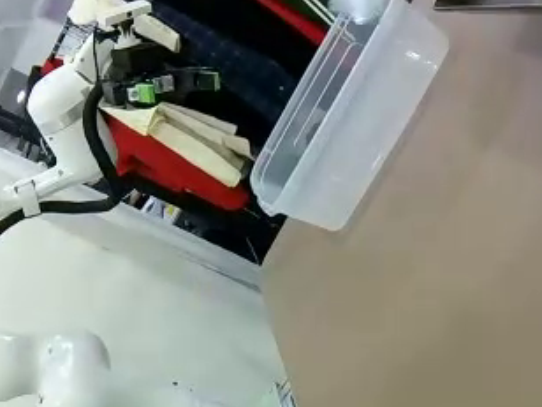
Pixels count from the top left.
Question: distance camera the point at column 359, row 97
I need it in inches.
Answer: 29.1

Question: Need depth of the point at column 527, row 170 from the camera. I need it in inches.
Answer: 20.2

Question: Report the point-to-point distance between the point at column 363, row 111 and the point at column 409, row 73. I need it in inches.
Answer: 3.0

